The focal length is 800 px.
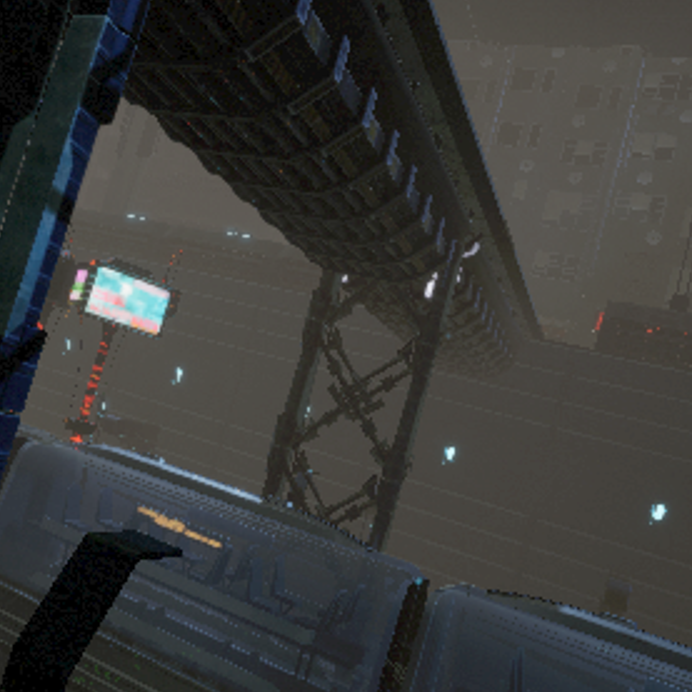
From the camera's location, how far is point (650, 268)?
39.3m

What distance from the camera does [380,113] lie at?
39.4 ft

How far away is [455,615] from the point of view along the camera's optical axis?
29652mm

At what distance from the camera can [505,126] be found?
42825 mm

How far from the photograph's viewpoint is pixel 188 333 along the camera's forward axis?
113 feet

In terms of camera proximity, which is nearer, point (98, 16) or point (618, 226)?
point (98, 16)

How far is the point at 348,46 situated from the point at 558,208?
34.7 meters

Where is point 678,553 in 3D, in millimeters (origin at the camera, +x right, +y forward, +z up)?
(10070, 28368, -6473)

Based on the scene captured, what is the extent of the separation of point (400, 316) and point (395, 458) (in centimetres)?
495

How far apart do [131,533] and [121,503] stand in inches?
1217

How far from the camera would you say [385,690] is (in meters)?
13.2

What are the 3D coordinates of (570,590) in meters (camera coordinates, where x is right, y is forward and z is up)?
(6.99, 28.75, -7.96)

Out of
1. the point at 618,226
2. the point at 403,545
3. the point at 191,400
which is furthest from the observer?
the point at 618,226

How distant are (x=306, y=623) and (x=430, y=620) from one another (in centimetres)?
203

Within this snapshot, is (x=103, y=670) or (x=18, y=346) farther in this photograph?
(x=103, y=670)

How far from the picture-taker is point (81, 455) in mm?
34593

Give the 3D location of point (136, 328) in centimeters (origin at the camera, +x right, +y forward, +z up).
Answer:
(-590, 2159, 50)

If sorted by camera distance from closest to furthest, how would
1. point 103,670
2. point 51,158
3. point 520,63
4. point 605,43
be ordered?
point 51,158 → point 103,670 → point 605,43 → point 520,63

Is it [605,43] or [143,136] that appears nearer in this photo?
[605,43]

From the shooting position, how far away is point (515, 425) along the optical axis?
30110mm

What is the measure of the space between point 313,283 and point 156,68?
24.9m

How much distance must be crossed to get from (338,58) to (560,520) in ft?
75.3

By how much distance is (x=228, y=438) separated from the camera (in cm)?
3285
